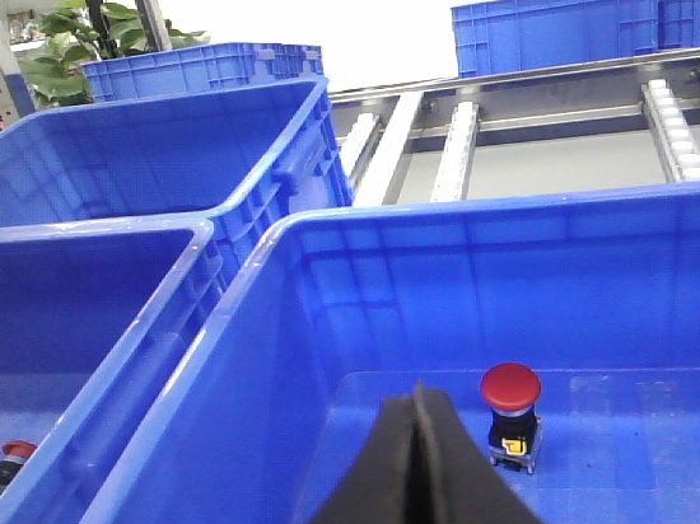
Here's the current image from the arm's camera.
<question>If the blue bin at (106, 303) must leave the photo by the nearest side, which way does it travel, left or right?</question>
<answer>left</answer>
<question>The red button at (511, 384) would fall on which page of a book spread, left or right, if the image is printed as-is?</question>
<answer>right</answer>
